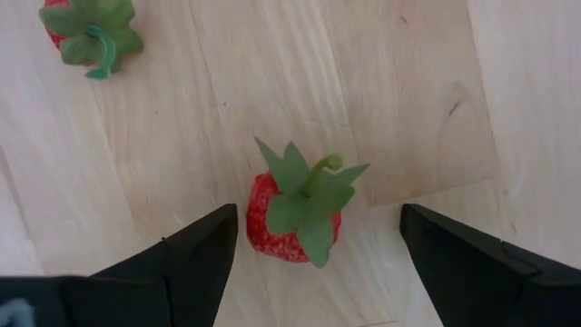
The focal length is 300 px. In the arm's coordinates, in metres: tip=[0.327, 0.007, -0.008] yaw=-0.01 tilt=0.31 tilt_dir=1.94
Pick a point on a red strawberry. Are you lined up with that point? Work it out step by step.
Red strawberry: pixel (279, 245)
Going straight down, the gripper lands at: (320, 214)
Offset right in the picture ≈ -0.013 m
Offset up in the picture ≈ -0.007 m
Picture right, in the arm's axes = (cos(yaw), sin(yaw)) = (cos(-0.01), sin(-0.01)) = (1.000, -0.010)
Picture up, in the arm's axes = (-sin(yaw), cos(yaw)) = (0.010, 1.000)
Move = offset right × picture right + offset up × picture up = -0.013 × (1.000, -0.010) + (-0.007) × (0.010, 1.000) = (-0.013, -0.007) m
New position = tip + move = (0.327, 0.007) + (-0.013, -0.007) = (0.314, 0.000) m
Distance to move = √((-0.013)² + (-0.007)²) = 0.015 m
Lined up (within 0.02 m)? 0.015 < 0.02, so yes
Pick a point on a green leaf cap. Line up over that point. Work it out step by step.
Green leaf cap: pixel (92, 22)
Going straight down, the gripper lands at: (320, 214)
Offset right in the picture ≈ -0.077 m
Offset up in the picture ≈ 0.066 m
Picture right, in the arm's axes = (cos(yaw), sin(yaw)) = (cos(-0.01), sin(-0.01)) = (1.000, -0.010)
Picture up, in the arm's axes = (-sin(yaw), cos(yaw)) = (0.010, 1.000)
Move = offset right × picture right + offset up × picture up = -0.077 × (1.000, -0.010) + 0.066 × (0.010, 1.000) = (-0.076, 0.067) m
New position = tip + move = (0.327, 0.007) + (-0.076, 0.067) = (0.251, 0.074) m
Distance to move = √((-0.076)² + 0.067²) = 0.101 m
Lined up before the move (within 0.02 m)? 0.101 ≥ 0.02, so no
